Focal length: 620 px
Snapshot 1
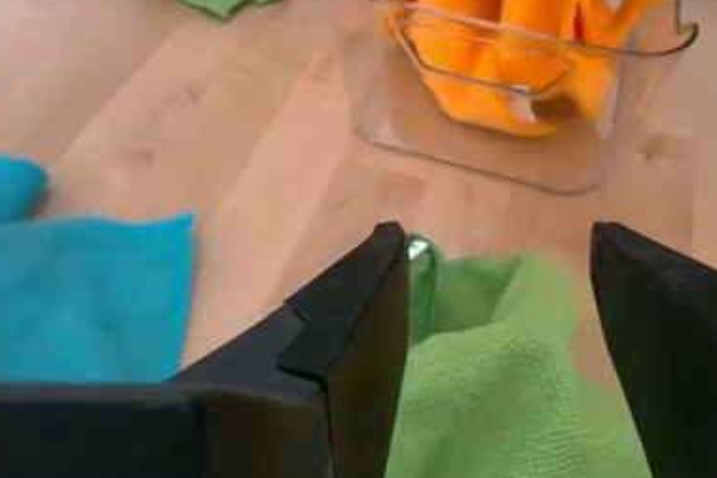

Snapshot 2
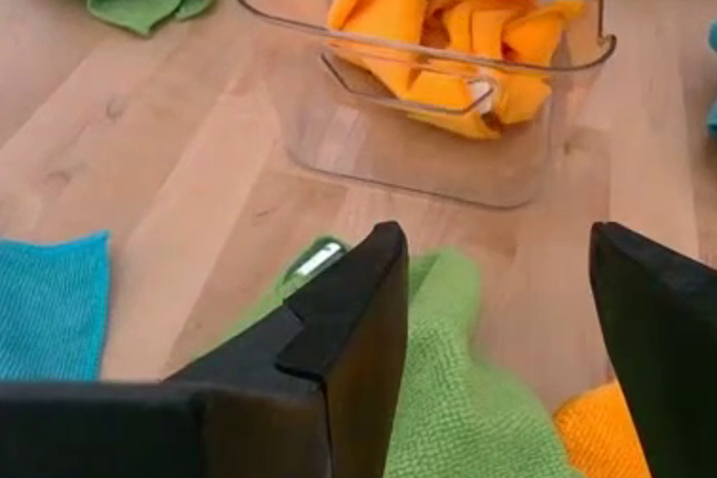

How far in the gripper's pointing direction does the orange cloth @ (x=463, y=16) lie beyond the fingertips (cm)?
27.6 cm.

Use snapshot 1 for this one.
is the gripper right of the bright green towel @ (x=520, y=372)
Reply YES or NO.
NO.

